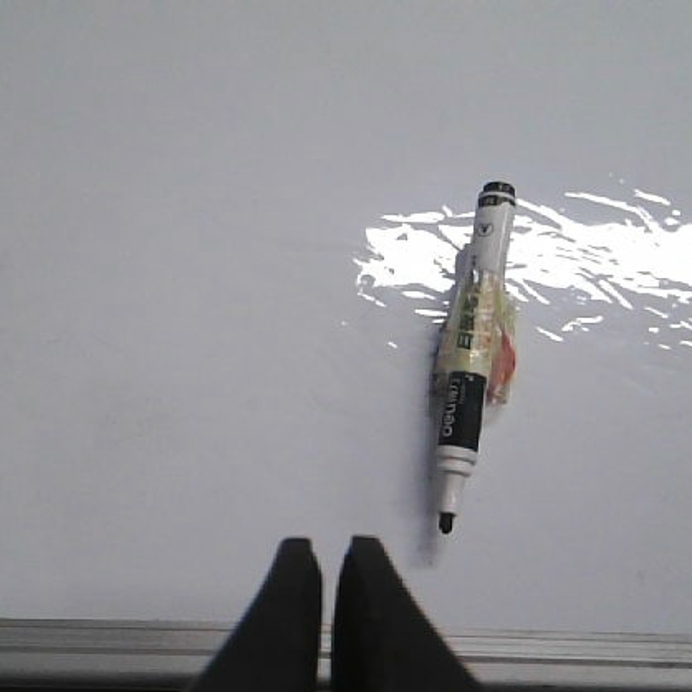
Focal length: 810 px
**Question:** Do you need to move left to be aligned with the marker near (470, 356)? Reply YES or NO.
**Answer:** NO.

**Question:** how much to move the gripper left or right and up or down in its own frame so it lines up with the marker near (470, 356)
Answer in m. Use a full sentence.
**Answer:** In the end effector's frame, pointing the fingers straight at the marker near (470, 356) calls for a shift of 0.054 meters right and 0.030 meters down.

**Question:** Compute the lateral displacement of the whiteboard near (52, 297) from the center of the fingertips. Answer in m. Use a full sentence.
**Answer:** In the left-right direction, the whiteboard near (52, 297) is displaced from the claw by 0.107 meters left.

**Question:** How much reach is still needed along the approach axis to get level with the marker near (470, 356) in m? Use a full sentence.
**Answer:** Only counting the approach direction, the marker near (470, 356) is forward of the fingertip plane by 0.182 meters.

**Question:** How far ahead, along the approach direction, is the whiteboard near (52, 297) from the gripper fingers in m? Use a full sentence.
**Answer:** The along-axis distance from the fingertips to the whiteboard near (52, 297) works out to 0.217 meters.

